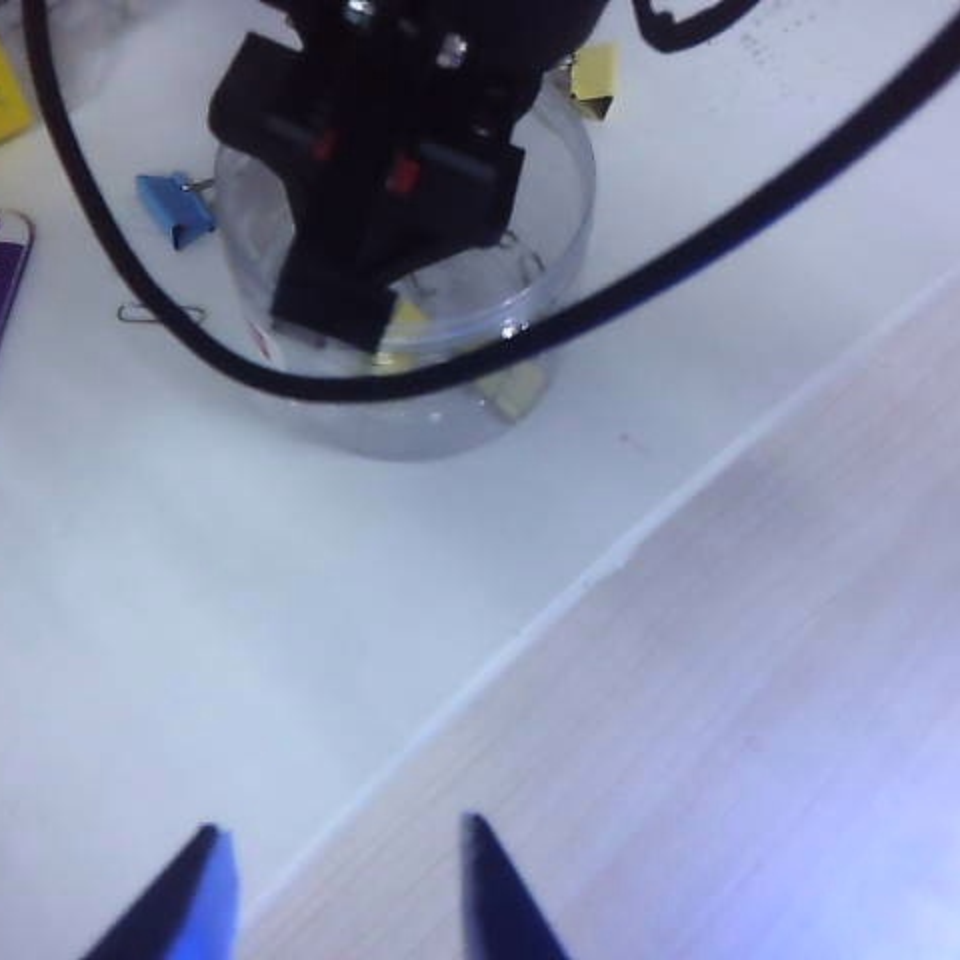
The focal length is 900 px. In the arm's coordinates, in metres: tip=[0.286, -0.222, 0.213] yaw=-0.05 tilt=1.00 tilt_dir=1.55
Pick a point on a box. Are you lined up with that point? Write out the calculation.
Box: at (383, 419)
Spot straight below the gripper: (425, 929)
Error right in the image ≈ -0.015 m
Error up in the image ≈ 0.135 m
Image right, in the arm's axes = (cos(yaw), sin(yaw)) = (cos(-0.05), sin(-0.05)) = (0.999, -0.050)
Image up, in the arm's axes = (-sin(yaw), cos(yaw)) = (0.050, 0.999)
Move = error right × image right + error up × image up = -0.015 × (0.999, -0.050) + 0.135 × (0.050, 0.999) = (-0.008, 0.136) m
Target = tip + move = (0.286, -0.222) + (-0.008, 0.136) = (0.278, -0.086) m
Distance to move = √((-0.008)² + 0.136²) = 0.136 m
Lined up (within 0.02 m)? 0.136 ≥ 0.02, so no
